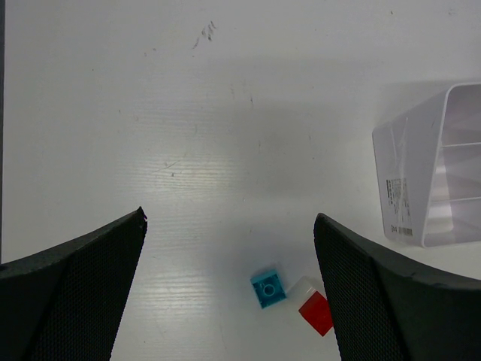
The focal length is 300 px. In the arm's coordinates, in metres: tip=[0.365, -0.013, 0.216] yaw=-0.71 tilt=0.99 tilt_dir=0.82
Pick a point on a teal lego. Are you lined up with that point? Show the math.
Teal lego: pixel (268, 287)
Spot straight below the gripper: (225, 216)
Offset right in the image ≈ 0.051 m
Offset up in the image ≈ -0.082 m
Image right, in the arm's axes = (cos(yaw), sin(yaw)) = (cos(-0.71), sin(-0.71)) = (0.758, -0.652)
Image up, in the arm's axes = (-sin(yaw), cos(yaw)) = (0.652, 0.758)
Move = offset right · image right + offset up · image up = 0.051 · (0.758, -0.652) + (-0.082) · (0.652, 0.758) = (-0.015, -0.095) m
Target = tip + move = (0.365, -0.013) + (-0.015, -0.095) = (0.350, -0.108) m
Distance to move = √((-0.015)² + (-0.095)²) = 0.096 m
Lined up (within 0.02 m)? 0.096 ≥ 0.02, so no
